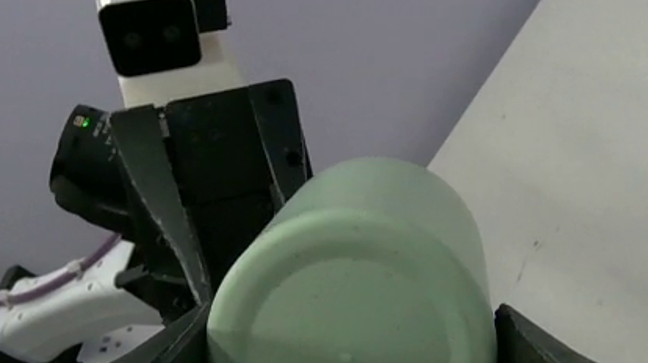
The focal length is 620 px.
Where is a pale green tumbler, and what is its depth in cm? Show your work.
Location: (351, 334)
Endpoints: (209, 347), (491, 308)
Span in pixels = √((491 - 209)² + (347 - 308)²) = 285 px
Actual span ≈ 5.5 cm
Depth = focal length × actual span / span in pixels = 620 × 5.5 / 285 = 12.0 cm
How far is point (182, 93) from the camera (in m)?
0.286
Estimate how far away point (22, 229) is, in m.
0.735
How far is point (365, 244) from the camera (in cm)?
11.4
